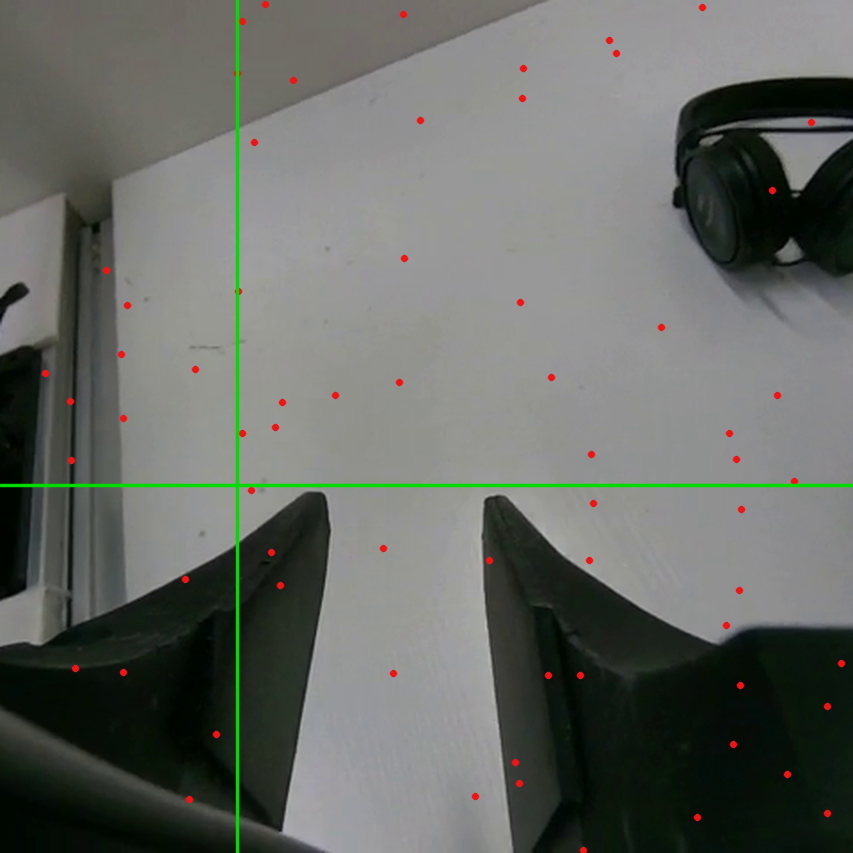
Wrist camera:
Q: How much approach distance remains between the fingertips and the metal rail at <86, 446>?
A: approximately 185 mm
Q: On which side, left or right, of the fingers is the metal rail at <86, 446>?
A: left
